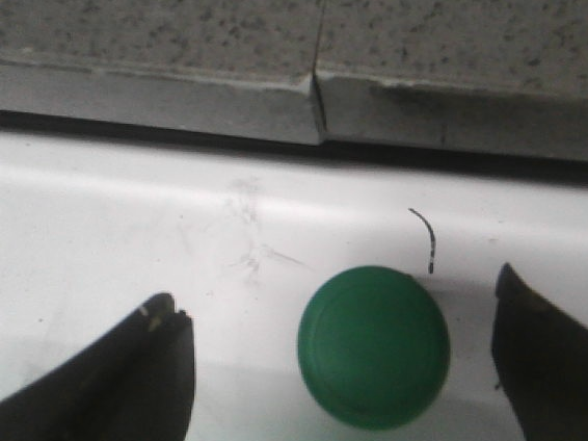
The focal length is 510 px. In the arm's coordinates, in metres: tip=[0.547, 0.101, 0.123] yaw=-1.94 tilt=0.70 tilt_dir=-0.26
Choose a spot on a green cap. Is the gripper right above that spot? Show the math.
Green cap: pixel (375, 346)
Where the gripper would land: (348, 331)
Offset right in the image: about 0.007 m
Offset up in the image: about -0.004 m
Image right, in the arm's axes = (cos(yaw), sin(yaw)) = (cos(-1.94), sin(-1.94)) = (-0.361, -0.933)
Image up, in the arm's axes = (-sin(yaw), cos(yaw)) = (0.933, -0.361)
Move = offset right * image right + offset up * image up = 0.007 * (-0.361, -0.933) + (-0.004) * (0.933, -0.361) = (-0.006, -0.005) m
Goal = tip + move = (0.547, 0.101) + (-0.006, -0.005) = (0.541, 0.096) m
Distance to move = sqrt((-0.006)^2 + (-0.005)^2) = 0.008 m
Lined up (within 0.02 m)? 0.008 < 0.02, so yes
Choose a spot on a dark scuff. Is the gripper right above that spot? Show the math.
Dark scuff: pixel (432, 239)
Where the gripper would land: (348, 331)
Offset right in the image: about 0.030 m
Offset up in the image: about 0.041 m
Image right, in the arm's axes = (cos(yaw), sin(yaw)) = (cos(-1.94), sin(-1.94)) = (-0.361, -0.933)
Image up, in the arm's axes = (-sin(yaw), cos(yaw)) = (0.933, -0.361)
Move = offset right * image right + offset up * image up = 0.030 * (-0.361, -0.933) + 0.041 * (0.933, -0.361) = (0.027, -0.043) m
Goal = tip + move = (0.547, 0.101) + (0.027, -0.043) = (0.574, 0.058) m
Distance to move = sqrt(0.027^2 + (-0.043)^2) = 0.051 m
Lined up (within 0.02 m)? 0.051 >= 0.02, so no
